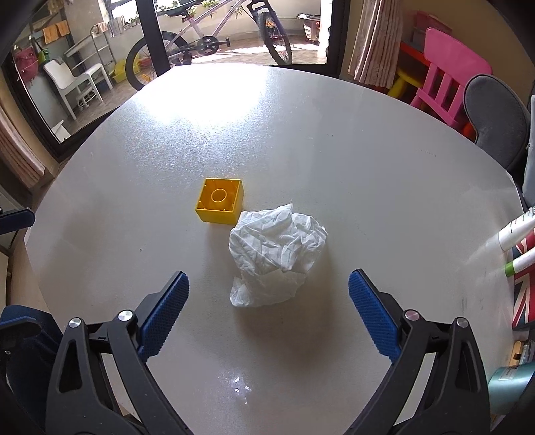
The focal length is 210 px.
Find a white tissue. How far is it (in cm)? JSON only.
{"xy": [274, 247], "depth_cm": 12.4}
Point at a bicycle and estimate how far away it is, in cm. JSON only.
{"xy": [140, 71], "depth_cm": 97.2}
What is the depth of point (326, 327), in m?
0.13
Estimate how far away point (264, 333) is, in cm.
12.7
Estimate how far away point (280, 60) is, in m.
1.08
